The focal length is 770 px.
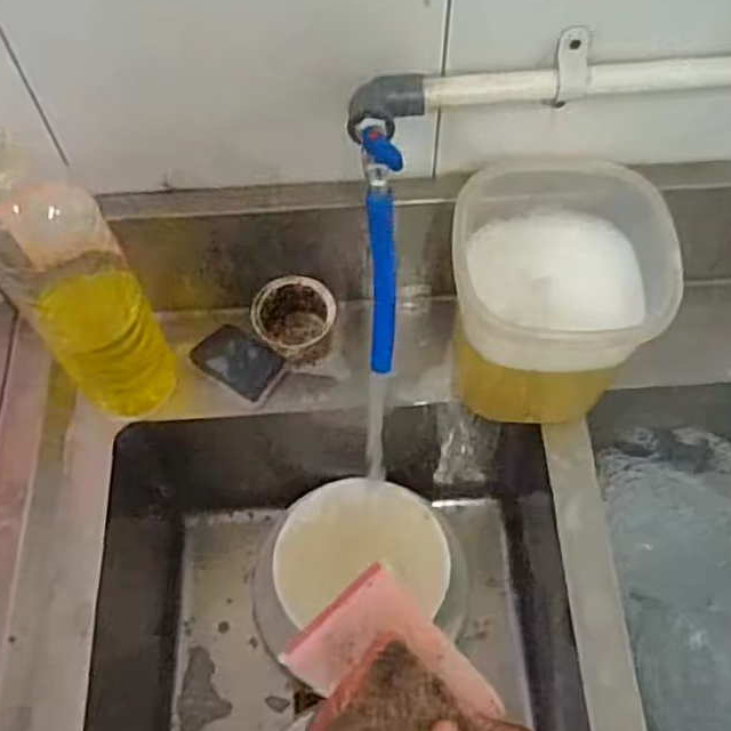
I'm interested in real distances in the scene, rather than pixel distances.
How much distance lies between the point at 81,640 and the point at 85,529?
0.09 m

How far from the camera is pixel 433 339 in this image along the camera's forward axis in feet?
2.43

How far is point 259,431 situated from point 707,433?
49.2 cm

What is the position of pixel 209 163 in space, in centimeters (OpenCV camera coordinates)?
(-13.2, -17.0, 65.0)

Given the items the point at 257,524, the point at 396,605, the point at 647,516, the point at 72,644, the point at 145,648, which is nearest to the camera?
the point at 396,605

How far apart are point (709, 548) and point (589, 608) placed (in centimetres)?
15.9

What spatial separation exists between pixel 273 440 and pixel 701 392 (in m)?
0.48

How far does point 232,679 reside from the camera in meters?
0.84

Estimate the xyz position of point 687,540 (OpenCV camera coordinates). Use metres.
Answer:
(0.296, 0.161, 0.704)

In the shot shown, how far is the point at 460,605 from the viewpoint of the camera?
31.63 inches

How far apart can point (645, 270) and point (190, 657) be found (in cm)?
61.7

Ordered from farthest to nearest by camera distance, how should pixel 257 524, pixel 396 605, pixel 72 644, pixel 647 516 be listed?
pixel 257 524 → pixel 647 516 → pixel 72 644 → pixel 396 605

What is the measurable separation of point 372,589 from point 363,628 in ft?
0.08

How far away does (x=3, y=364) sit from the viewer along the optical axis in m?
0.73

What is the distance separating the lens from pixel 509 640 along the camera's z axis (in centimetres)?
83.8

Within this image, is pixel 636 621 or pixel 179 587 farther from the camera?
pixel 179 587

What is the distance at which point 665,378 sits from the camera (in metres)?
0.75

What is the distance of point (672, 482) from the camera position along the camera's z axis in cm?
73.1

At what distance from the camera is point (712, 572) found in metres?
0.69

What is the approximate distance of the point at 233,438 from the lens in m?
0.91

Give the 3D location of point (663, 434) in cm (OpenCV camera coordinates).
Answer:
(29.3, 6.8, 75.4)

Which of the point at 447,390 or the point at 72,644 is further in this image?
the point at 447,390

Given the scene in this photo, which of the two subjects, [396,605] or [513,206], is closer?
[396,605]
